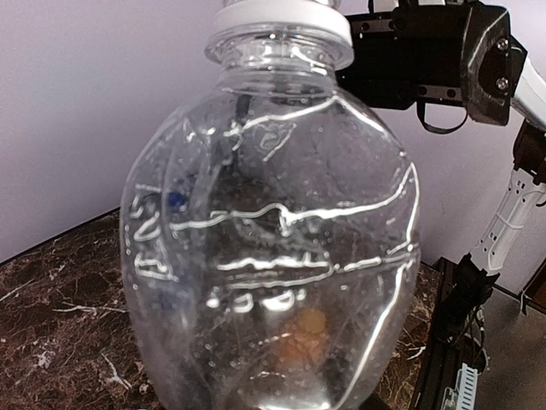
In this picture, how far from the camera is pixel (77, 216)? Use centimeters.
57.0

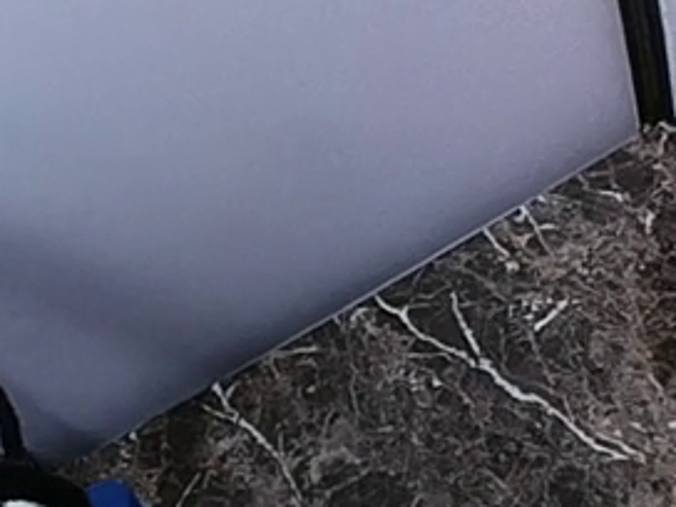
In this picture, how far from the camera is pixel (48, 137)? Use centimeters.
61.3

